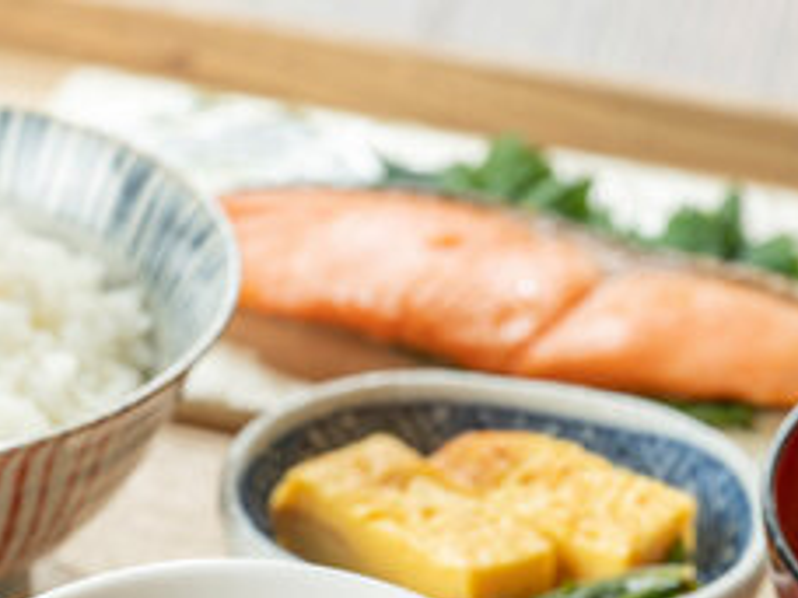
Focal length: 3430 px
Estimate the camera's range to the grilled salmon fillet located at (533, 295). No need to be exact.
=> It's about 69 centimeters away.
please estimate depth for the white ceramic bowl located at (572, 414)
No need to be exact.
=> Maybe 64 centimeters.
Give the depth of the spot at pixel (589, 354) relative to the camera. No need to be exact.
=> Somewhere near 69 centimeters.
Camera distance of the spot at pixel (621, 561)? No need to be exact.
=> It's 61 centimeters away.
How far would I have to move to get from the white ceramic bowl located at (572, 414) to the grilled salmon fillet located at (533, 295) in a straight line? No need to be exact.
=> Roughly 6 centimeters in a straight line.
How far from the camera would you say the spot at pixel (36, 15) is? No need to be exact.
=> I'd say 78 centimeters.
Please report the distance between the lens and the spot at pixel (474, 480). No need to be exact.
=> About 63 centimeters.
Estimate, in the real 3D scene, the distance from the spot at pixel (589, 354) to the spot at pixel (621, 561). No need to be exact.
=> I get 9 centimeters.
